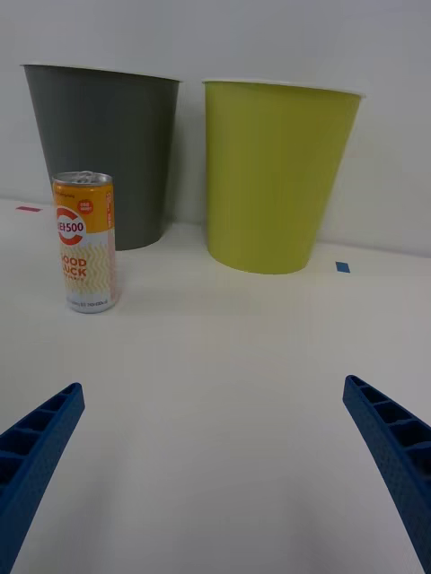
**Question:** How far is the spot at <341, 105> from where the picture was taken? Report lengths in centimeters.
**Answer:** Approx. 38.5 centimeters.

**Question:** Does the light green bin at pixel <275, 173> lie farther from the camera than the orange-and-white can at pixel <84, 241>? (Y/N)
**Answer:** Y.

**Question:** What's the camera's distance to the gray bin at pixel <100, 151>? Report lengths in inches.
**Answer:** Approx. 17.3 inches.

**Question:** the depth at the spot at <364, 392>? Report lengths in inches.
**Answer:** Approx. 5.3 inches.

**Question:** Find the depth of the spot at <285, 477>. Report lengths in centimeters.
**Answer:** Approx. 22.3 centimeters.

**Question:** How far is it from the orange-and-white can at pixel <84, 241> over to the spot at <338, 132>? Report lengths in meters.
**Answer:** Approx. 0.309 meters.

